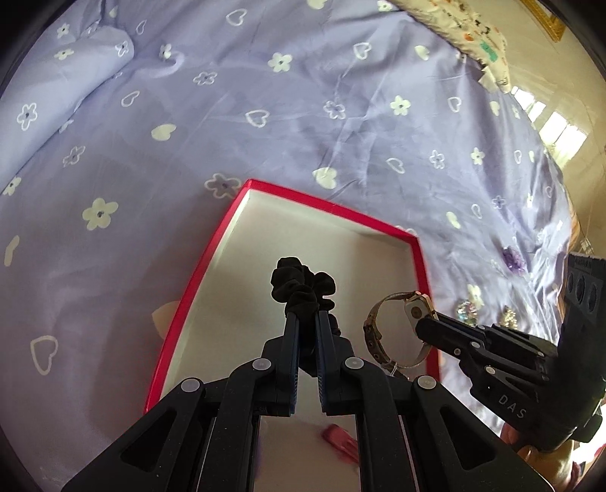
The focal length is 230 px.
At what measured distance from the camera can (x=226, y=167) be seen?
0.845 feet

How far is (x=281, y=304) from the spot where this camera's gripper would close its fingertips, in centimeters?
6.8

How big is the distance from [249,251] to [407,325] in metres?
0.153

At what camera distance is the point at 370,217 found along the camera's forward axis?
0.850 ft

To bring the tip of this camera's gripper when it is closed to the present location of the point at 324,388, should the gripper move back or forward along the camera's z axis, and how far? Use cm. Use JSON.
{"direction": "back", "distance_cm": 6.0}

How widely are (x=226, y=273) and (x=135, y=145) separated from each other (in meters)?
0.229

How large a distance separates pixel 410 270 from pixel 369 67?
37.6 cm

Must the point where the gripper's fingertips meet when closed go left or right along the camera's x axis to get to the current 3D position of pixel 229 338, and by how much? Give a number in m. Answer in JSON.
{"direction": "left", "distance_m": 0.059}

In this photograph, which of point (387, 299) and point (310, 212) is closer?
point (387, 299)

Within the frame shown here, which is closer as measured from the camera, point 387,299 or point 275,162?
point 387,299

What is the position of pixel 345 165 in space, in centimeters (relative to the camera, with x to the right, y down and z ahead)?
(5.9, -14.4, 33.5)

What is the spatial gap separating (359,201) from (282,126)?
16.8 cm

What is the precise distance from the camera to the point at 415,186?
14.32 inches

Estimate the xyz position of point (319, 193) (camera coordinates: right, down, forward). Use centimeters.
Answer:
(1.6, -8.8, 30.3)

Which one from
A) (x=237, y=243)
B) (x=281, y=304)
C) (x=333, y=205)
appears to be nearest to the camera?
(x=281, y=304)

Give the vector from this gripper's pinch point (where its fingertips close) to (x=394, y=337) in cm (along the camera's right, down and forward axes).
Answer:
(6.1, 2.0, 1.8)

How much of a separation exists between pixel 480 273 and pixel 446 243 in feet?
0.284

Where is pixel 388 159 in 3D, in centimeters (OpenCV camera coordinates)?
(14.5, -17.8, 36.9)

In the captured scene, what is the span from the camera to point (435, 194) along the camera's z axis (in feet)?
1.240

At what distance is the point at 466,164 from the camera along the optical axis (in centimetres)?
43.0

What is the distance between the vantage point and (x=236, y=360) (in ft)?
0.514

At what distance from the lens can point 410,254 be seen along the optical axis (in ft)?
0.885

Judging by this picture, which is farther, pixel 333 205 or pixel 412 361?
pixel 333 205

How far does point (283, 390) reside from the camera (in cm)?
7.0

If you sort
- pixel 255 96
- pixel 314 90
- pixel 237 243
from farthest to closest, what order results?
pixel 314 90
pixel 255 96
pixel 237 243

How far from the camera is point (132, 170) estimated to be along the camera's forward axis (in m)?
0.204

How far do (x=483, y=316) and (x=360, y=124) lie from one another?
0.386m
